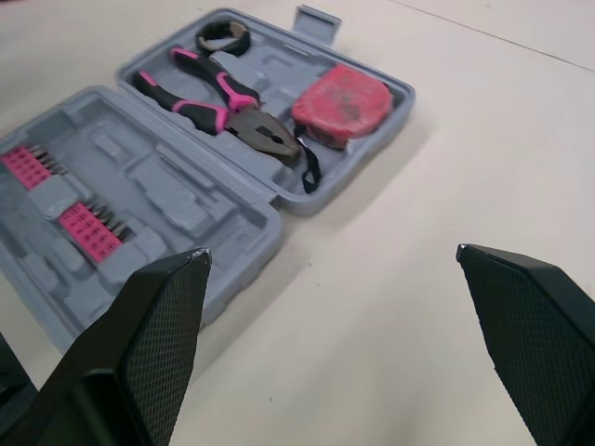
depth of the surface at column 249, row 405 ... 0.170 meters
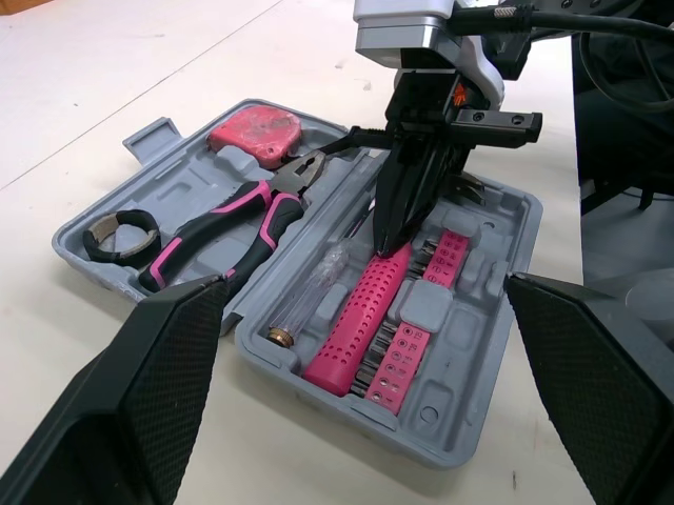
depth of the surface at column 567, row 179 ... 0.329 meters
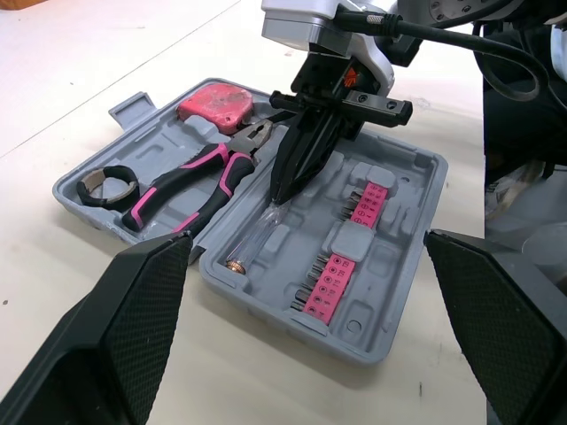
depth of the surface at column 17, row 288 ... 0.217 meters
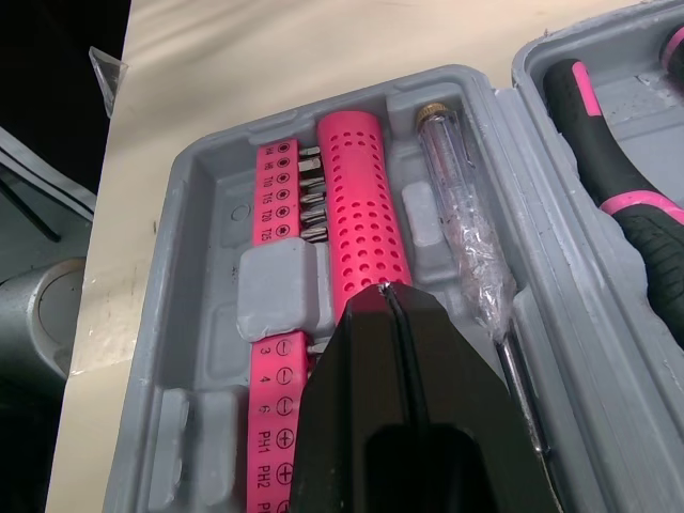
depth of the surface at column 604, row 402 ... 0.088 meters
